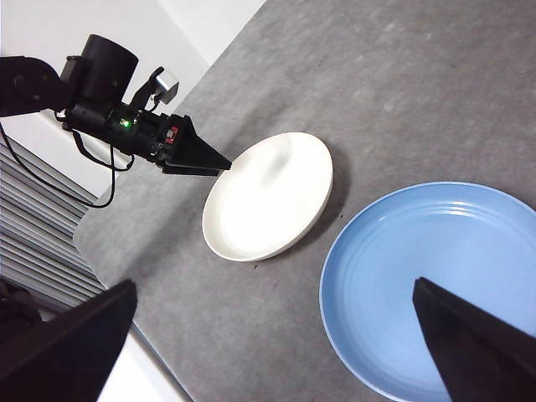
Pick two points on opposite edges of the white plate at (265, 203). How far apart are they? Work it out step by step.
Real span ≈ 19.6 cm
Edge pixels: (214, 252), (322, 143)
Apparent span = sqrt((322 - 214)^2 + (252 - 143)^2) = 153 px
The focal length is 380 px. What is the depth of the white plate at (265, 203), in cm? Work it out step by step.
Distance from the camera = focal length * real span / apparent span = 380 * 19.6 / 153 = 48.7 cm
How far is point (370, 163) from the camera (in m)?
0.46
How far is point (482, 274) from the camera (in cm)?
31.7
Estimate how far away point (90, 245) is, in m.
0.71
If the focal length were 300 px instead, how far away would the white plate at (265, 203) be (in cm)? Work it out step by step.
Distance from the camera = focal length * real span / apparent span = 300 * 19.6 / 153 = 38.4 cm
